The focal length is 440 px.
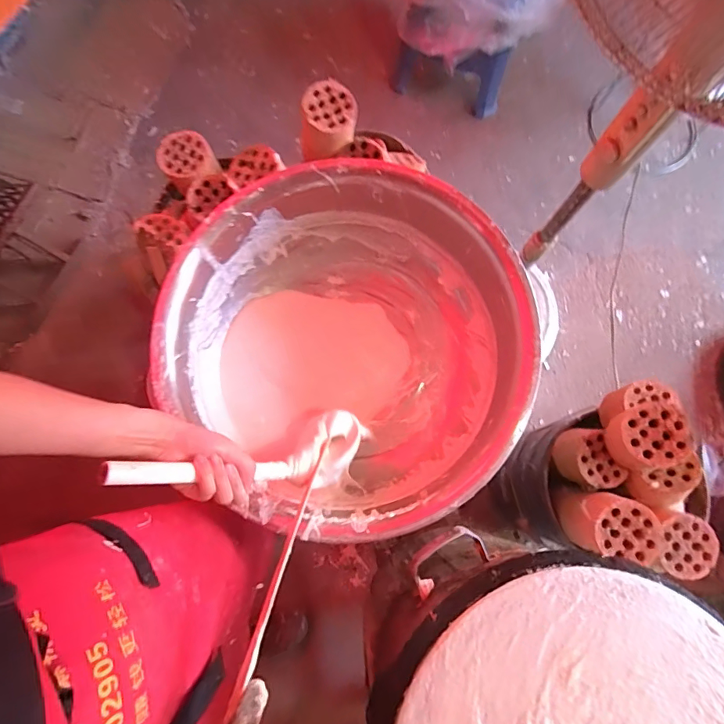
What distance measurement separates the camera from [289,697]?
3.563 ft

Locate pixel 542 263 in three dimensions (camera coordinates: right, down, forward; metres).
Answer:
(0.563, -0.306, 1.385)

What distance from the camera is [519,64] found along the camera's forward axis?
163.3 centimetres

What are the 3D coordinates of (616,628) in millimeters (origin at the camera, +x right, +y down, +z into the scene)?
(239, 250, 417)

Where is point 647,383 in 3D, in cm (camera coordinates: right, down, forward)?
(49.7, 3.7, 77.2)

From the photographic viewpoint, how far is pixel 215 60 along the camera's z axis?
1499 millimetres

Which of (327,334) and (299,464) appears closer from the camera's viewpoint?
(299,464)

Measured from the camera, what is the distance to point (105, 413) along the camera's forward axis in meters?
0.415

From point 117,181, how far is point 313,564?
1342 millimetres

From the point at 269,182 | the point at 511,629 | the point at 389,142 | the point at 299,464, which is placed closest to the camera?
the point at 511,629

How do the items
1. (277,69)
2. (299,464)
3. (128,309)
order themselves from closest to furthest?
(299,464) < (128,309) < (277,69)

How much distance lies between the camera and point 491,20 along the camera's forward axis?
1.203 meters

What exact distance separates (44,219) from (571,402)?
168.7 cm

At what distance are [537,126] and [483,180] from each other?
324 millimetres

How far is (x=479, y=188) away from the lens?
4.822ft

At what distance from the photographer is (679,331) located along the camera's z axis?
1359 mm

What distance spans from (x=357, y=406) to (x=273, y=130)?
1138 millimetres

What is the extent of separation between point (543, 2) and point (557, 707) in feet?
4.904

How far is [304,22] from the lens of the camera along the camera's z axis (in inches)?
62.10

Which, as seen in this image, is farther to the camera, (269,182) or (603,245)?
(603,245)

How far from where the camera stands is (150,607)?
392 mm

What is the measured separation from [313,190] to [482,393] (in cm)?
40.6

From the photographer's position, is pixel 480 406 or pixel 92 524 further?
pixel 480 406
